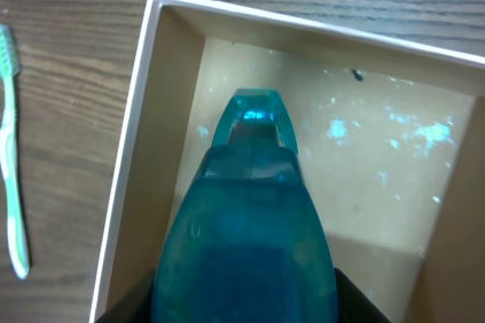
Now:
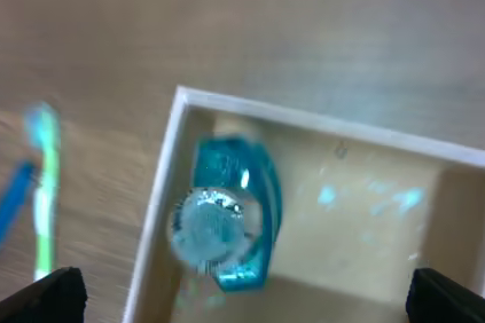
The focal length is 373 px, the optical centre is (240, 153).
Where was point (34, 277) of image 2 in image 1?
[7, 227]
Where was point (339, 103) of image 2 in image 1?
[356, 14]
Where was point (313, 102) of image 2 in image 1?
[323, 13]
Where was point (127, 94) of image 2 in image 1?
[95, 8]
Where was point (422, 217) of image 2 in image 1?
[451, 152]
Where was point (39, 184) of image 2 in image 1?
[1, 121]
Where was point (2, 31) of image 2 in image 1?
out of view
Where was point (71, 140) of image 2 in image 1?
[32, 66]
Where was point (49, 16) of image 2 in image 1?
out of view
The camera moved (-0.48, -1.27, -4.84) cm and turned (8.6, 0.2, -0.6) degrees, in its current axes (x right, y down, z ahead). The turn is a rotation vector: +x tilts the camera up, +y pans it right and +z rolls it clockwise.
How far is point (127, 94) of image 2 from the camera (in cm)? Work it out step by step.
In image 1: (95, 8)
Lens distortion: small
Corrected for the turn = (95, 8) rotated by (-8.6, -0.2, 0.6) degrees = (101, 68)
Disparity in x = 101 - 127 = -26 px
Pixels from centre = 101 - 240 = -139 px
Depth = (focal length · move right - pixels from centre · move ahead) / disparity = (373 · (-0.48) - (-139) · (-4.84)) / (-26) = (-179.04 - 672.76) / (-26) = -851.8 / (-26) = 32.8 cm
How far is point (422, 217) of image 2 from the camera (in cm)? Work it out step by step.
In image 1: (451, 152)
Lens distortion: small
Corrected for the turn = (451, 152) rotated by (-8.6, -0.2, 0.6) degrees = (451, 211)
Disparity in x = 451 - 422 = 29 px
Pixels from centre = 451 - 240 = 211 px
Depth = (focal length · move right - pixels from centre · move ahead) / disparity = (373 · (-0.48) - 211 · (-4.84)) / 29 = (-179.04 - (-1021.24)) / 29 = 842.2 / 29 = 29.0 cm
